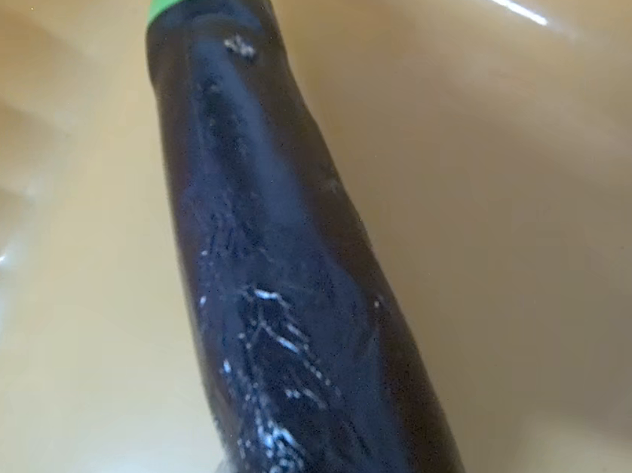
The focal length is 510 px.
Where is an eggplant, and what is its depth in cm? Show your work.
Pixel: (293, 271)
Opposite edges: (193, 327), (383, 272)
Size in the image = √((383 − 193)² + (327 − 272)²) = 198 px
Real size ≈ 3.2 cm
Depth = focal length × real size ÷ size in the image = 510 × 3.2 ÷ 198 = 8.2 cm
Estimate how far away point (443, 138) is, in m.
0.120
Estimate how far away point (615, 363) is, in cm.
11.5
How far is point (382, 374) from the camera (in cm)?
7.8
